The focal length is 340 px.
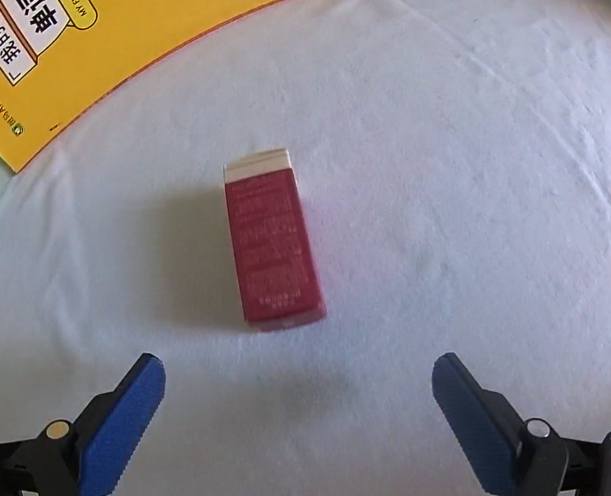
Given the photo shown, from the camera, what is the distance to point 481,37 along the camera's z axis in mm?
199

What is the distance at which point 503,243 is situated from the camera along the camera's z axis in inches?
5.72

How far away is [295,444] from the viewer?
4.91 inches

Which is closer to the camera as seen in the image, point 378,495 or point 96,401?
point 96,401

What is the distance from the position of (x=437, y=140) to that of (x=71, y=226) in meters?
0.22

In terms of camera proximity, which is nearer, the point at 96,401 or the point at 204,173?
the point at 96,401

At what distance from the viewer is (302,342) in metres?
0.14

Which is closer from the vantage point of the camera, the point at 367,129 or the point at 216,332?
the point at 216,332

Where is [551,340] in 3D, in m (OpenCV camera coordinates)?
(0.121, 0.042, 0.127)

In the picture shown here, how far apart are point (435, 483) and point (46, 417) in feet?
0.69

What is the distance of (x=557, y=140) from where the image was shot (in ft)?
0.54

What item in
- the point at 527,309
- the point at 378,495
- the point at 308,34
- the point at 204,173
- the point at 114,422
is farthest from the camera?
the point at 308,34

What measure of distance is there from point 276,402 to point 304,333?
32 millimetres

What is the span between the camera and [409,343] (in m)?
0.14

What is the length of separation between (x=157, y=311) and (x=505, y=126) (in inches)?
8.65

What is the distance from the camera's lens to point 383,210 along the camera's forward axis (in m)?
0.16

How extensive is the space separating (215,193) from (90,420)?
12.5 centimetres

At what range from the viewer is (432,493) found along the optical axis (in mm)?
111

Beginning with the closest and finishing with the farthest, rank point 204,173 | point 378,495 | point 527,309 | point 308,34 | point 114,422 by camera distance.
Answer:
point 114,422, point 378,495, point 527,309, point 204,173, point 308,34

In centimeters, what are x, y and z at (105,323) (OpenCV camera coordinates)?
(-10.4, 3.8, 14.9)

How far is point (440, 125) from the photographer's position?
17.1 centimetres

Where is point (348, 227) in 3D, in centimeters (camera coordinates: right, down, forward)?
(2.0, -1.0, 15.5)

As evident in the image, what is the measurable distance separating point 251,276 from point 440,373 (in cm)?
7.6
